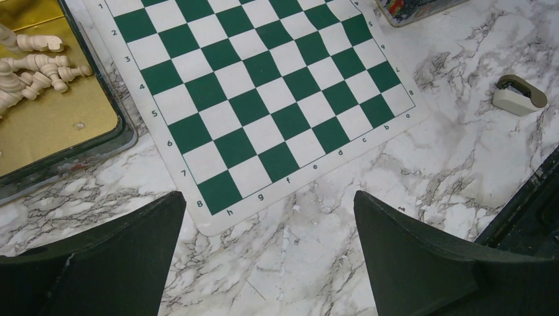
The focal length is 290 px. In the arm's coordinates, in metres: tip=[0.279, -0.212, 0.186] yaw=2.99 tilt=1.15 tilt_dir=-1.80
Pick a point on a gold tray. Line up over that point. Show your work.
Gold tray: at (55, 122)
Spot straight below the gripper: (247, 220)
Offset right in the picture ≈ -0.203 m
Offset up in the picture ≈ 0.096 m
Picture right, in the arm's axes = (cos(yaw), sin(yaw)) = (cos(2.99), sin(2.99)) = (-0.989, 0.151)
Picture up, in the arm's axes = (-sin(yaw), cos(yaw)) = (-0.151, -0.989)
Move = offset right × picture right + offset up × picture up = -0.203 × (-0.989, 0.151) + 0.096 × (-0.151, -0.989) = (0.186, -0.126) m
Goal = tip + move = (0.279, -0.212) + (0.186, -0.126) = (0.465, -0.338) m
Distance to move = √(0.186² + (-0.126)²) = 0.225 m
Lined up to begin with (within 0.02 m)? 0.225 ≥ 0.02, so no
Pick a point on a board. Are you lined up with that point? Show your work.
Board: at (272, 89)
Spot straight below the gripper: (247, 220)
Offset right in the picture ≈ 0.025 m
Offset up in the picture ≈ 0.157 m
Picture right, in the arm's axes = (cos(yaw), sin(yaw)) = (cos(2.99), sin(2.99)) = (-0.989, 0.151)
Picture up, in the arm's axes = (-sin(yaw), cos(yaw)) = (-0.151, -0.989)
Move = offset right × picture right + offset up × picture up = 0.025 × (-0.989, 0.151) + 0.157 × (-0.151, -0.989) = (-0.048, -0.151) m
Goal = tip + move = (0.279, -0.212) + (-0.048, -0.151) = (0.231, -0.363) m
Distance to move = √((-0.048)² + (-0.151)²) = 0.158 m
Lined up (within 0.02 m)? 0.158 ≥ 0.02, so no
